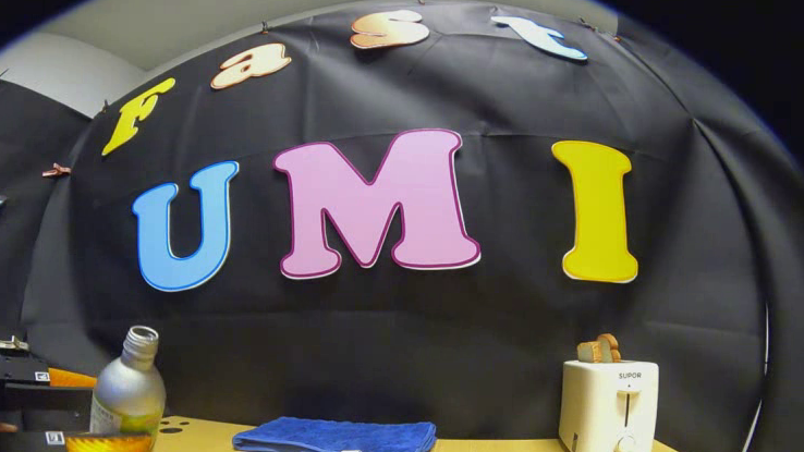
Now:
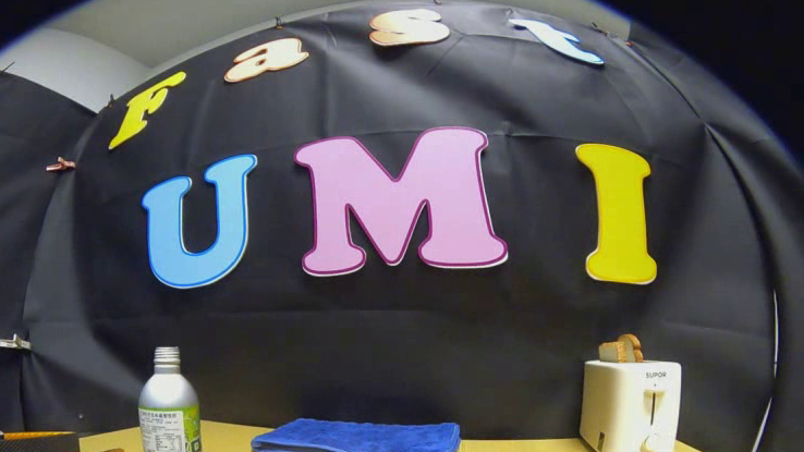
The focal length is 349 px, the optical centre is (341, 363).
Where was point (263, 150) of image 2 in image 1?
[246, 156]
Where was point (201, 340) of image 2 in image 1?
[187, 341]
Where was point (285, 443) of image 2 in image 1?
[264, 440]
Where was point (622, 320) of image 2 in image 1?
[603, 320]
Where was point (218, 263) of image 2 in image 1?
[202, 267]
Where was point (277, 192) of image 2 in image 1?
[258, 197]
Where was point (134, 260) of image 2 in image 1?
[125, 265]
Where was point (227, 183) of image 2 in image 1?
[210, 190]
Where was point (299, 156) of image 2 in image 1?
[277, 162]
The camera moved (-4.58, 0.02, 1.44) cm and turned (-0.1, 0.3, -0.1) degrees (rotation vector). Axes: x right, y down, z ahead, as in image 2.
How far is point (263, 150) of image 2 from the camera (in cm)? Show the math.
Match in image 1: (246, 156)
Lens distortion: too large to triangulate
Depth ≈ 61.2 cm
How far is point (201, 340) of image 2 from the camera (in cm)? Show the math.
Match in image 1: (187, 341)
Lens distortion: too large to triangulate
Depth ≈ 76.6 cm
